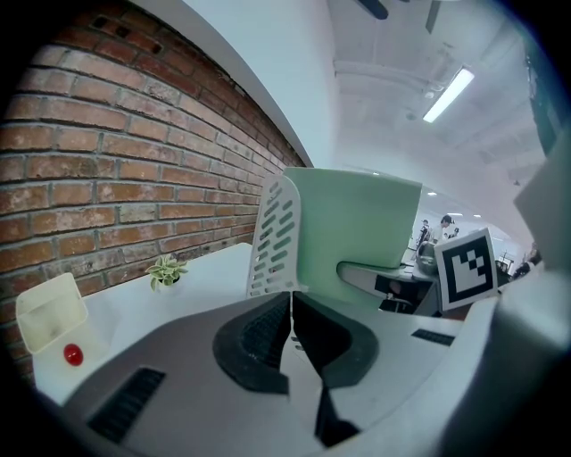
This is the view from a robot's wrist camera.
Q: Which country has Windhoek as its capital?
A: Namibia
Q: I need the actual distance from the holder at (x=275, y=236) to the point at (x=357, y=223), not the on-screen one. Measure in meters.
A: That's roughly 0.135 m.
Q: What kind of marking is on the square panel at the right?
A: A black and white blocky square code
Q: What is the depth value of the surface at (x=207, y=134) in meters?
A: Approximately 0.389 m.
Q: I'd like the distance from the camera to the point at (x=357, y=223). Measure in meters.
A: Close to 0.167 m.
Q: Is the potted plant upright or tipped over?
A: Upright
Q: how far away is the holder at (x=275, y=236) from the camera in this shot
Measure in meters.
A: Maybe 0.236 m.
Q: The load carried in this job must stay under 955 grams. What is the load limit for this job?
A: 955 grams
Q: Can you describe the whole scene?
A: A wide-angle view looks past black gripper fingers at a white surface beside a brick wall. On the left are a cream container, a round red object and a small potted plant, with a large pale green object and a white slotted piece near the middle. A bright room with ceiling lights stretches into the background.
